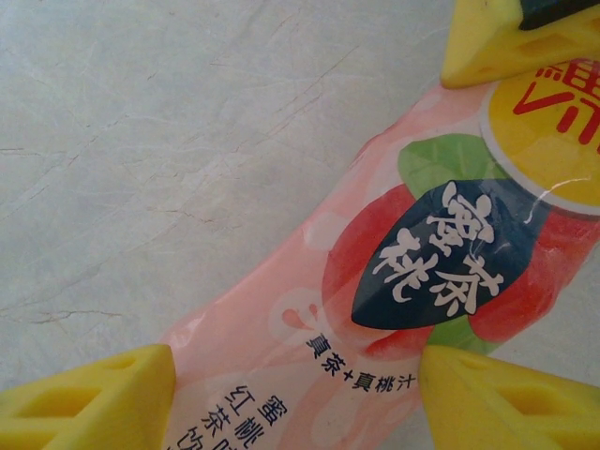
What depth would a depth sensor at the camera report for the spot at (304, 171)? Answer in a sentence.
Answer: The distance from the camera to the spot at (304, 171) is 16.4 centimetres.
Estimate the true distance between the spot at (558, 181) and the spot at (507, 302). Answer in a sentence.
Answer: In the real scene, the spot at (558, 181) and the spot at (507, 302) are separated by 3.0 centimetres, point to point.
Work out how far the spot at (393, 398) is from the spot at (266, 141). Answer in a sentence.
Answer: Going straight from the spot at (393, 398) to the spot at (266, 141) covers 12.0 centimetres.
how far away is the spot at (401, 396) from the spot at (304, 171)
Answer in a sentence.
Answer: The spot at (401, 396) lies at a distance from the spot at (304, 171) of about 10.1 centimetres.
